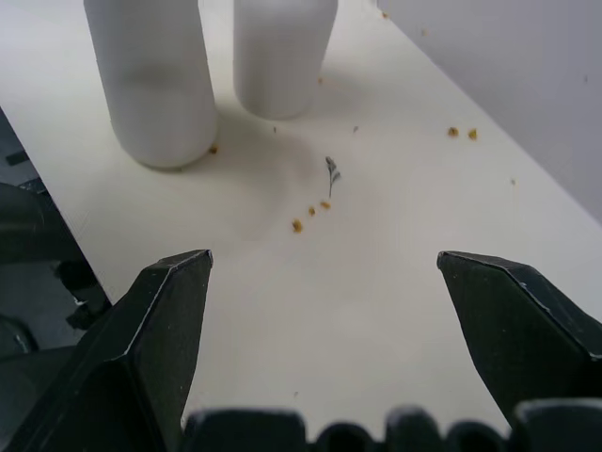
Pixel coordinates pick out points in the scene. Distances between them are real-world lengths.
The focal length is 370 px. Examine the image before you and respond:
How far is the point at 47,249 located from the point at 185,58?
398 millimetres

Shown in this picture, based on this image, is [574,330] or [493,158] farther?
[493,158]

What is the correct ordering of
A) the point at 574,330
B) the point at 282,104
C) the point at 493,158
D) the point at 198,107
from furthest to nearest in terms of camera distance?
the point at 493,158, the point at 282,104, the point at 198,107, the point at 574,330

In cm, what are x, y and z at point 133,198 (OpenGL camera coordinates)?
(-12.6, 2.1, -28.4)

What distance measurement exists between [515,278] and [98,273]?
25.8cm

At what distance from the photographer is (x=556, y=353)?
62 mm

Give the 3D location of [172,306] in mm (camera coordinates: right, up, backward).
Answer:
(-25, -16, -73)

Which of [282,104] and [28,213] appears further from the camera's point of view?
[28,213]

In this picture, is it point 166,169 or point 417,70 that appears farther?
point 417,70

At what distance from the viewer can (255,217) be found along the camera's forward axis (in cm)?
29.8

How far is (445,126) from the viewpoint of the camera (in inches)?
15.33

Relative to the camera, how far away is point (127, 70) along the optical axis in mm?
219

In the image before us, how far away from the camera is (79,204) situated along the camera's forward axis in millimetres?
272

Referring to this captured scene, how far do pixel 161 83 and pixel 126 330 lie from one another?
20.6cm

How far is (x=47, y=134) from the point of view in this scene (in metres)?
0.292

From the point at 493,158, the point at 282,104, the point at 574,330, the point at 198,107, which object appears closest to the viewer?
the point at 574,330

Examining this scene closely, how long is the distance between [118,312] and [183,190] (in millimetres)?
241

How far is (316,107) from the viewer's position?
14.14 inches

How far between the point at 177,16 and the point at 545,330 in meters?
0.221

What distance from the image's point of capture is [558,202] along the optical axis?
1.243 ft

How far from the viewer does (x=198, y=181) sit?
0.989 ft

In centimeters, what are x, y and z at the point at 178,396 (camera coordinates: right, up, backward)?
(-2.4, -3.4, -7.4)
